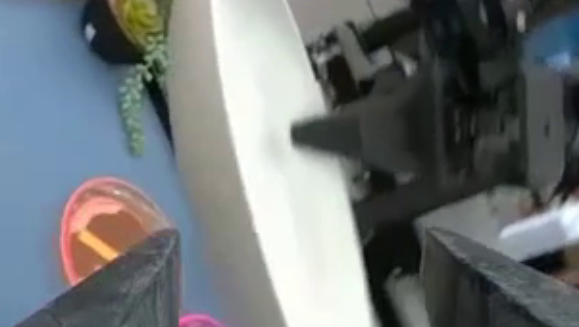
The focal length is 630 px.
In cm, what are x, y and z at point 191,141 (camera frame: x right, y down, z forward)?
(-3.0, -0.7, 19.0)

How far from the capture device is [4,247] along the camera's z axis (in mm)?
480

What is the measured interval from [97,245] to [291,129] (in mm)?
308

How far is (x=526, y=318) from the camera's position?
0.249 ft

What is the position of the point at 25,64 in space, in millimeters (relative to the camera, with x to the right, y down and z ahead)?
(-252, -95, 577)

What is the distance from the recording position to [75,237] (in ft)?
1.79

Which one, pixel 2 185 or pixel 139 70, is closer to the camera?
pixel 2 185

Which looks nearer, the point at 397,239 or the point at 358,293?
the point at 358,293

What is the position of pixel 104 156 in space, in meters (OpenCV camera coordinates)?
(-0.189, -0.007, 0.624)

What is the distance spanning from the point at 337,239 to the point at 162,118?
1.476ft

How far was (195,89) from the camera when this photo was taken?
0.620ft

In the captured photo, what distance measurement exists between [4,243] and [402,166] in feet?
1.06

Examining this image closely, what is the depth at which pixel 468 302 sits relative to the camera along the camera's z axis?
0.295ft

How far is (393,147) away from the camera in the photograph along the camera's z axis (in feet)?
1.13

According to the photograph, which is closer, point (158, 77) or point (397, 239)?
point (158, 77)

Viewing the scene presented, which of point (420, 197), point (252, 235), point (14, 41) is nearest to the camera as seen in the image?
point (252, 235)

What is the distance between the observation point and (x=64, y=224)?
21.28 inches

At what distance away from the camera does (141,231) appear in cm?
62.9

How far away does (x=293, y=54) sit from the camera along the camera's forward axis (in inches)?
13.15

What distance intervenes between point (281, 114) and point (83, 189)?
316 millimetres

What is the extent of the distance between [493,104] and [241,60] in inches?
5.20

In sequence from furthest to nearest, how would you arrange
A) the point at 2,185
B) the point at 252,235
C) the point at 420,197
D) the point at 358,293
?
the point at 420,197 > the point at 2,185 > the point at 358,293 > the point at 252,235

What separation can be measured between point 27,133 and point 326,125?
1.084ft
